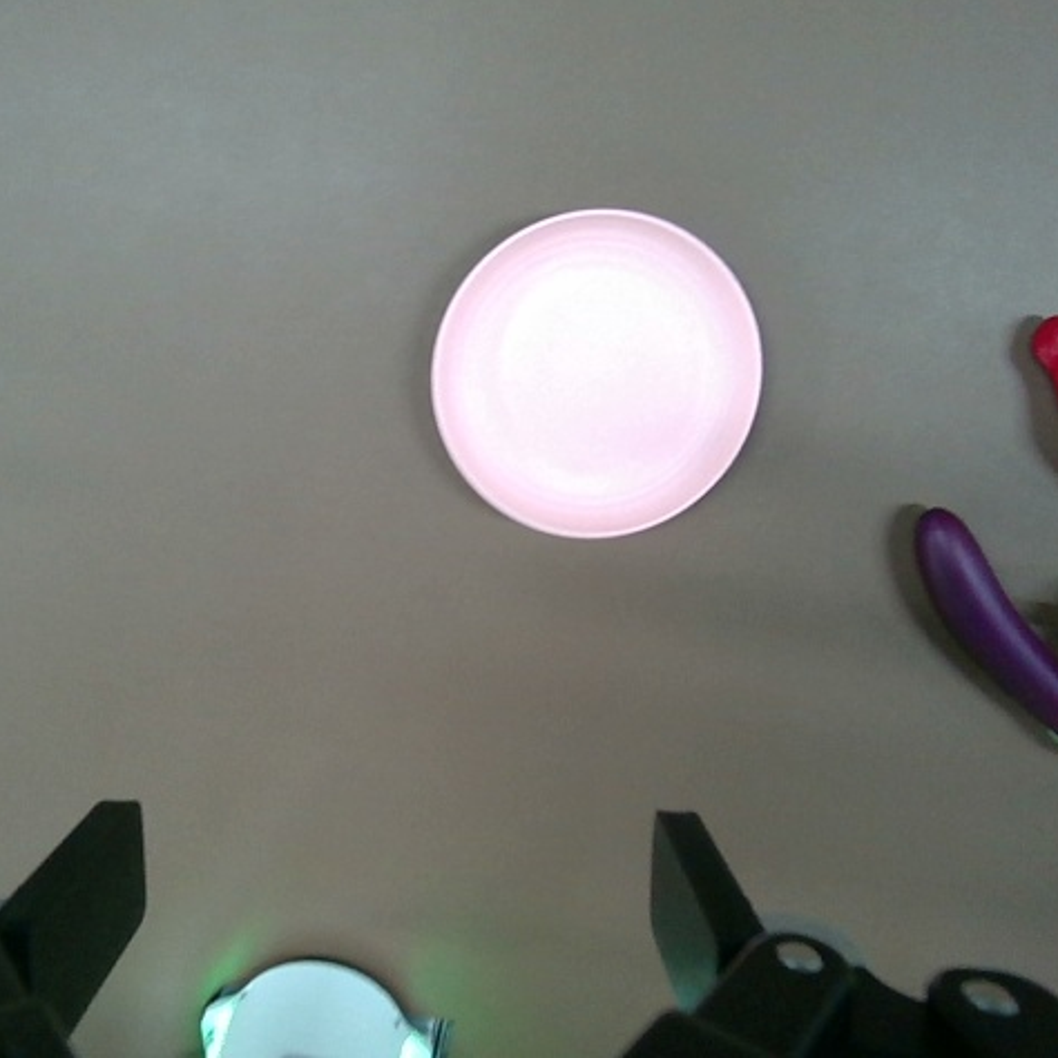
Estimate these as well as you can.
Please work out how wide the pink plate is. 198 mm.
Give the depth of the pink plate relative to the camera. 545 mm.
